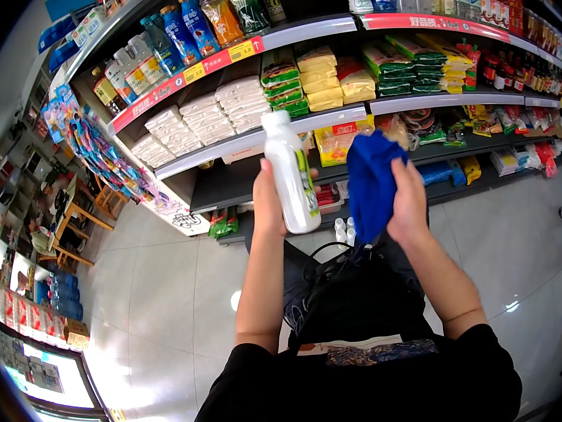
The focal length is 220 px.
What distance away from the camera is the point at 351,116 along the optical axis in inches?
23.74

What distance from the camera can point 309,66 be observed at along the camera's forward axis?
494 mm

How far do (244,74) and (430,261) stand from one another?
2.180 ft

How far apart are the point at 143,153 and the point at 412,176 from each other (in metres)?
0.882

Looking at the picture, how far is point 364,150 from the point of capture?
0.279 m

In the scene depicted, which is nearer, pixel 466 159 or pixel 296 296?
pixel 296 296

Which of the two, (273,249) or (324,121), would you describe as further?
(324,121)

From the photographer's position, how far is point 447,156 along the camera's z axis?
2.388ft

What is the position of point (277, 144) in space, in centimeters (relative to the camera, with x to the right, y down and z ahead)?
(-0.5, -9.2, 29.0)

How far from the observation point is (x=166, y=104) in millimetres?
607

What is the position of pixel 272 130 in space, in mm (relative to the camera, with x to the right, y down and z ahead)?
(-14, -114, 290)

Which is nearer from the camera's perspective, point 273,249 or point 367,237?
point 367,237

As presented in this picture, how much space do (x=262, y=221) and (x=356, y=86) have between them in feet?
1.642

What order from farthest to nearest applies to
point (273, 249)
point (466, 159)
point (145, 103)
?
point (466, 159)
point (145, 103)
point (273, 249)

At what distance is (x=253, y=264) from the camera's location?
1.151 feet

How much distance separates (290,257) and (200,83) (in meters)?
0.679

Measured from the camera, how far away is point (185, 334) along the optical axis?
1102mm

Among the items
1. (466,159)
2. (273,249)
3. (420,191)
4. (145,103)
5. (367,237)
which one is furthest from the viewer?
(466,159)

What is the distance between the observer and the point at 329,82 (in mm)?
540

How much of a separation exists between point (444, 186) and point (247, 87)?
39.52 inches

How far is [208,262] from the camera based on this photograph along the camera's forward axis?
4.282 ft

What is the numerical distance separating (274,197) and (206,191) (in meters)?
1.498

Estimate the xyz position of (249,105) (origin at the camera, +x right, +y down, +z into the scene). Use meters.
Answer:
(-0.100, -0.322, 0.601)
